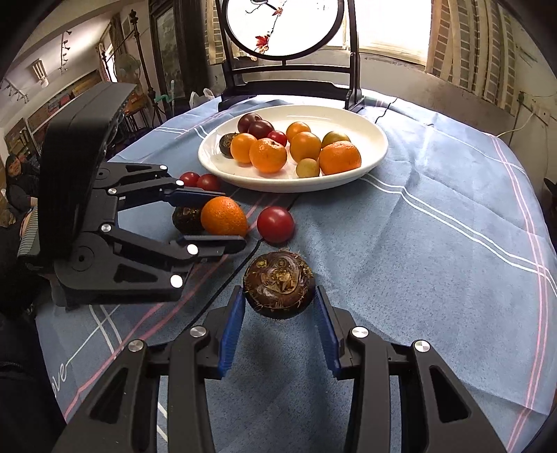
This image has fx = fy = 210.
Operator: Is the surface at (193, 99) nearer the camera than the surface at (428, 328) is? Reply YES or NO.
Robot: NO
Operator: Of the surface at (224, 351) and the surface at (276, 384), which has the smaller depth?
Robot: the surface at (224, 351)
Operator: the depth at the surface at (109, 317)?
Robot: 143 mm
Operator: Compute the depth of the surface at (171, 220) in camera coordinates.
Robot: 224 mm
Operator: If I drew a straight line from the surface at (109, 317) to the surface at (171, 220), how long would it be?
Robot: 129 mm
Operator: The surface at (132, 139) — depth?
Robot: 2493 mm
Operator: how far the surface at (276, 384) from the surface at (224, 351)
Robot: 67 mm
